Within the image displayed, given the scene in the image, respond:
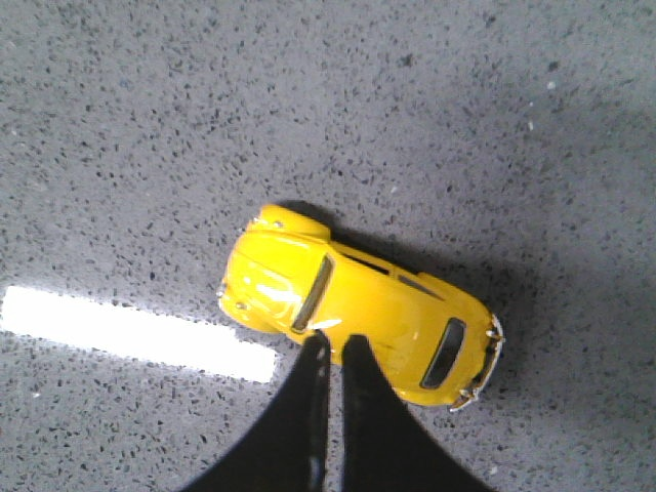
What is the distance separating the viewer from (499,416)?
0.205m

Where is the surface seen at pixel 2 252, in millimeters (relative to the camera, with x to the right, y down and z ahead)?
(-139, 7, 214)

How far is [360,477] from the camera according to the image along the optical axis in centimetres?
6.5

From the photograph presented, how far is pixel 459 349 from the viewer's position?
0.587ft

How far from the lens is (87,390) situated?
211 millimetres

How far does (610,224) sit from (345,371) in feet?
0.516

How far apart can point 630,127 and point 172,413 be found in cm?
22.1

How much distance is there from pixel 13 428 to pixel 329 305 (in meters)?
0.148

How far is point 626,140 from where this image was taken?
206mm

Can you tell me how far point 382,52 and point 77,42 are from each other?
13.0 cm

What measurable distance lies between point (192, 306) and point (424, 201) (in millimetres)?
107

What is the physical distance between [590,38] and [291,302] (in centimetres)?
16.3

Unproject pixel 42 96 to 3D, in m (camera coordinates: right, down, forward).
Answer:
(-0.123, -0.059, 0.216)

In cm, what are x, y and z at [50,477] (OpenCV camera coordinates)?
(-11.7, 10.1, 21.1)

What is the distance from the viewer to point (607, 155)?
0.206 m

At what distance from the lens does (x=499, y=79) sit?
20.9 centimetres

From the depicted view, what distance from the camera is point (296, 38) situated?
8.38 inches

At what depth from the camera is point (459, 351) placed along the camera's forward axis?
0.179m
